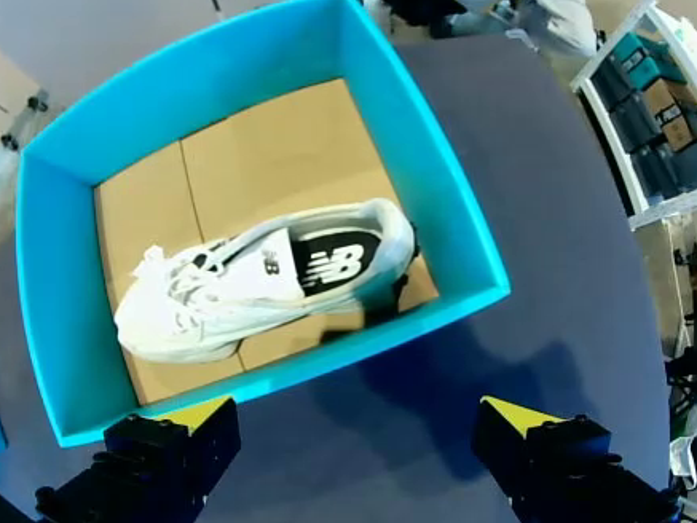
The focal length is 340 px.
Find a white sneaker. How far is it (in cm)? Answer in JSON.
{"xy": [189, 306], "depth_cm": 23.8}
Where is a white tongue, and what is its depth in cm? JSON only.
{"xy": [263, 271], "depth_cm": 23.0}
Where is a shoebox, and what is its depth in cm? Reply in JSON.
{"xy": [179, 152], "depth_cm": 33.7}
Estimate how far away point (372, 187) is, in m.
0.342
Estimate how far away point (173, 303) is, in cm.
23.9
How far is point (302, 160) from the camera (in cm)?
34.2
